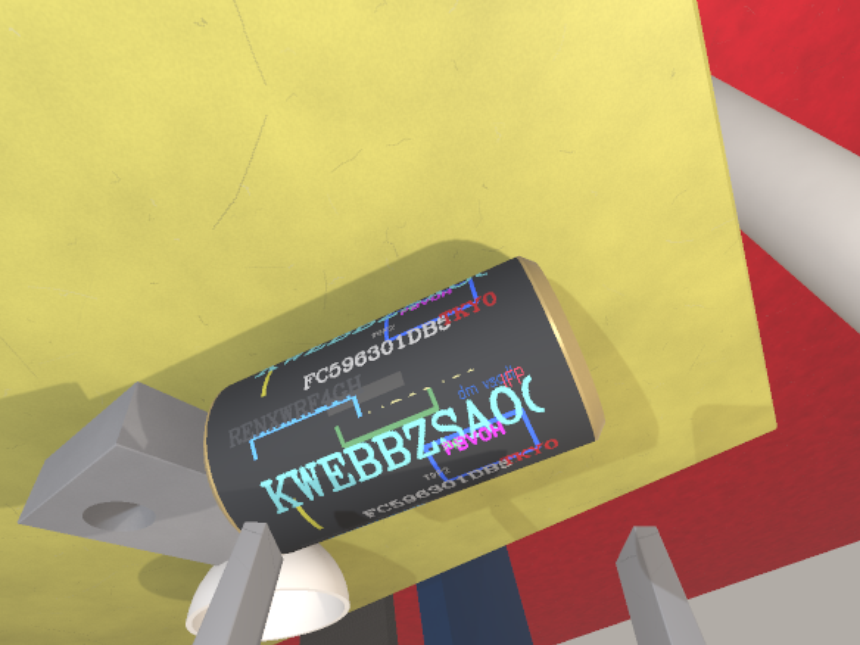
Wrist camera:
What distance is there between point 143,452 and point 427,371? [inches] 4.4
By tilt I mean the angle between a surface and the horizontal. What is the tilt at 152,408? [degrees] 90
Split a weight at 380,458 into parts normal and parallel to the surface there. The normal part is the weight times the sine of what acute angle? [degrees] 59
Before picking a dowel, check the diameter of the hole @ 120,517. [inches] 1.0
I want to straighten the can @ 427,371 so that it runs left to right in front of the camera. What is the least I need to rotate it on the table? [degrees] 24
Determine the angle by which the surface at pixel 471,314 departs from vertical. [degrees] 6
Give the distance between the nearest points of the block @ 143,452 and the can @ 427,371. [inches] 0.6
